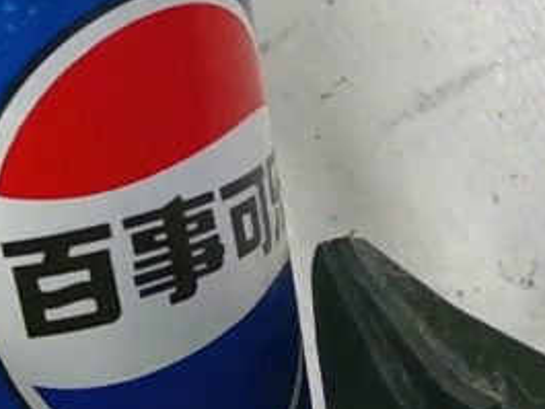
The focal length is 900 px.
Work out how far pixel (x=391, y=284) is from the camera's viewpoint. A rough figure will do. Say it as you would aloud.
Answer: One hundred eighteen millimetres
Work out how far pixel (x=35, y=309) is from the camera's viewpoint. A rough figure will do. Say it as you would aloud.
Answer: Ninety millimetres
Work out how far pixel (x=144, y=68) is from the camera's viewpoint. A rough figure will do. Say it as you would aloud.
Answer: Eighty-eight millimetres
Work out how far pixel (x=463, y=239) is from the camera's viewpoint. A rough figure will do. Say it as you would aloud.
Answer: Three hundred fifty-eight millimetres
Work out how far pixel (x=521, y=9) is from the camera's viewpoint. A rough figure will do. Say it as you would aloud.
Answer: Three hundred fifty-six millimetres
Work out how far pixel (x=140, y=159) is from the camera's viewpoint. A rough figure will do. Say it as you would aloud.
Answer: Eighty-nine millimetres
